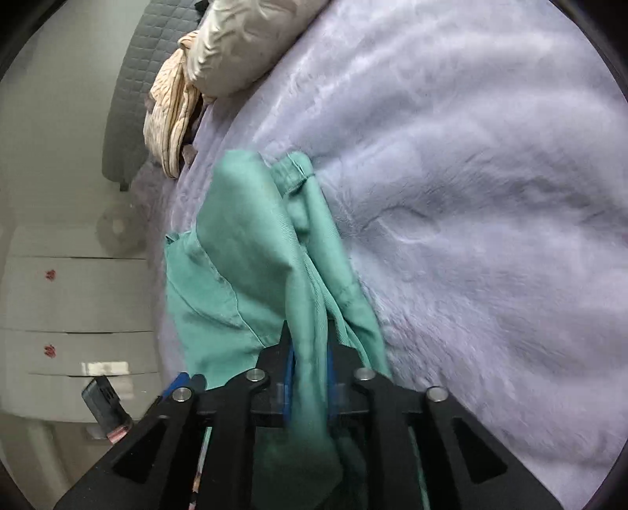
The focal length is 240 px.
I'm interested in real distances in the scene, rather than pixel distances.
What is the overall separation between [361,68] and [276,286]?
0.478 ft

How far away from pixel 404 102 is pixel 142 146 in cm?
156.8

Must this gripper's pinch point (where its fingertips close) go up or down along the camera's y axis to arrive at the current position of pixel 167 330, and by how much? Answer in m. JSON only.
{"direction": "down", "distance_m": 0.137}

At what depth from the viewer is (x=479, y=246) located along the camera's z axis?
7.2cm

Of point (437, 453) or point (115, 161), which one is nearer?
point (437, 453)

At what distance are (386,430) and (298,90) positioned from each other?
222 millimetres

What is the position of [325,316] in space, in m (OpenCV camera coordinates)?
(0.007, 0.024, 0.113)

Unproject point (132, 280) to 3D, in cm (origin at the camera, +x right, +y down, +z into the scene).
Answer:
(-153.8, 11.6, 167.7)

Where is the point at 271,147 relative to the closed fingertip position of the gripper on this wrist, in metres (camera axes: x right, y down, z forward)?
(-0.033, -0.136, 0.052)

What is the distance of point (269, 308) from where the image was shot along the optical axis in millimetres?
158

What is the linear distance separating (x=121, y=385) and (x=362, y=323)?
207.1cm

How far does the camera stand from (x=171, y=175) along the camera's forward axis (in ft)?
1.810

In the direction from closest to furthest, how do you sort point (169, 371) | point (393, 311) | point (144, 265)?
point (393, 311)
point (169, 371)
point (144, 265)

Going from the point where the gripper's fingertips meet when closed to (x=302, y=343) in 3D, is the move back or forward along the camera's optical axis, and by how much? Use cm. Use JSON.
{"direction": "back", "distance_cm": 2.8}

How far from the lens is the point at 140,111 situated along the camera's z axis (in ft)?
2.861

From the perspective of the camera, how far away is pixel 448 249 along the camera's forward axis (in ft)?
0.270

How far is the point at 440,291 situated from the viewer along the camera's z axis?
0.279 feet

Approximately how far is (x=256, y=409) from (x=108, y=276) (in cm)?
226.2

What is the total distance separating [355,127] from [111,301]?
7.183 feet

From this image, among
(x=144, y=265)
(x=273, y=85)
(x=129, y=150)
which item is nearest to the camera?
(x=273, y=85)

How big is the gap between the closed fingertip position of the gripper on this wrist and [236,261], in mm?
71

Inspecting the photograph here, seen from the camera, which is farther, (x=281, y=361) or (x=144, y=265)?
(x=144, y=265)

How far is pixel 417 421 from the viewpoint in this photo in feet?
0.199

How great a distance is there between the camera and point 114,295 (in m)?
1.520

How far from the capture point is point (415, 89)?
3.29 inches

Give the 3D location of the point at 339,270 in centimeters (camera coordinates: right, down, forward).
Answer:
(1.5, 0.1, 12.3)

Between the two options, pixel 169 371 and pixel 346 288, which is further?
pixel 169 371
